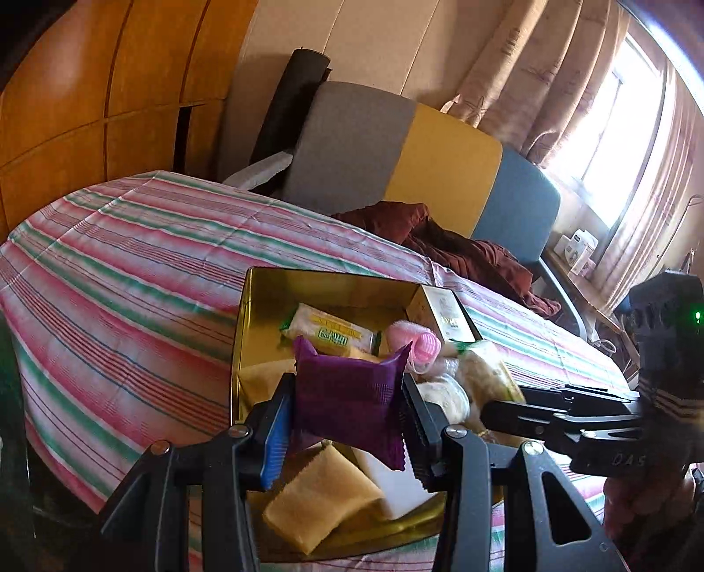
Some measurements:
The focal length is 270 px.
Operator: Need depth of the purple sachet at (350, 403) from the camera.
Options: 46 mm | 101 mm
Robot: 101 mm
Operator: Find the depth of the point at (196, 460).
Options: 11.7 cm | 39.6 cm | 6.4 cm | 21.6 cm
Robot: 6.4 cm
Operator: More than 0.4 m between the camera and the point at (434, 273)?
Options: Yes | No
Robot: Yes
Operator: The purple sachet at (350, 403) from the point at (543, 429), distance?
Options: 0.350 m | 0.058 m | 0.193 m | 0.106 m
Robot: 0.106 m
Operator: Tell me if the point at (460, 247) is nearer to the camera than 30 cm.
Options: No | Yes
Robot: No
